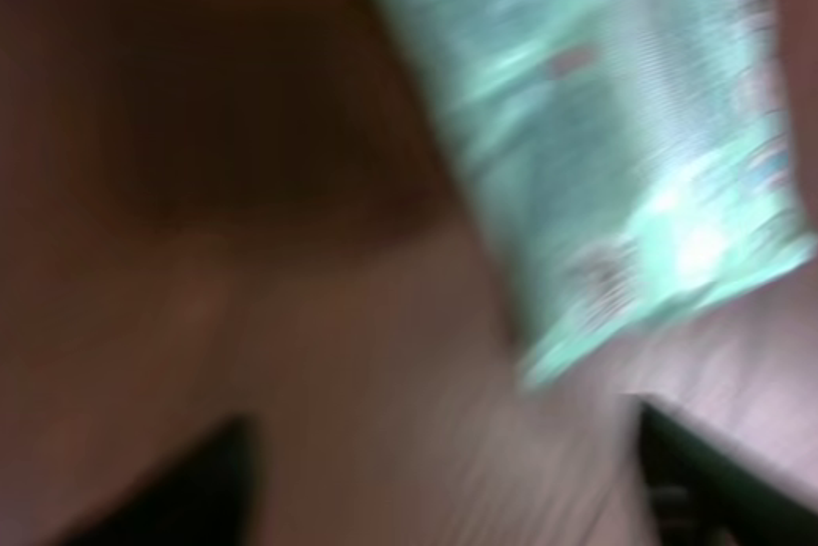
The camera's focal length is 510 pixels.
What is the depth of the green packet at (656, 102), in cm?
14.8
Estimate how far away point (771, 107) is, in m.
0.149
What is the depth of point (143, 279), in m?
0.164
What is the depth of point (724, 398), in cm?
16.7
